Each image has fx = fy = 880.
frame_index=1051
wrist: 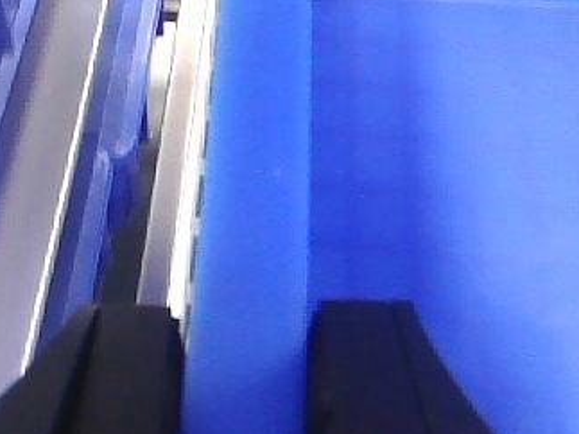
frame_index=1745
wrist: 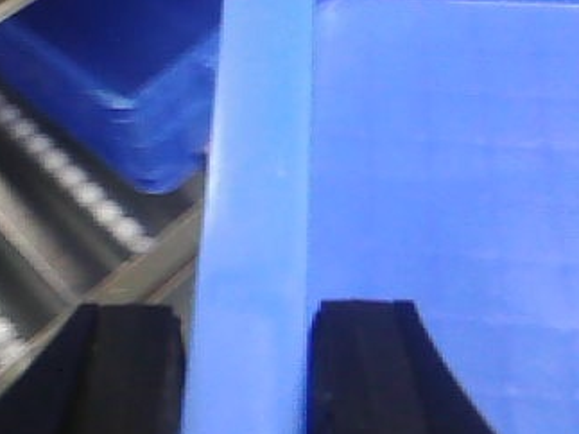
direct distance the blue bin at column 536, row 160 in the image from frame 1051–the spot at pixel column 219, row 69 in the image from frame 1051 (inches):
8
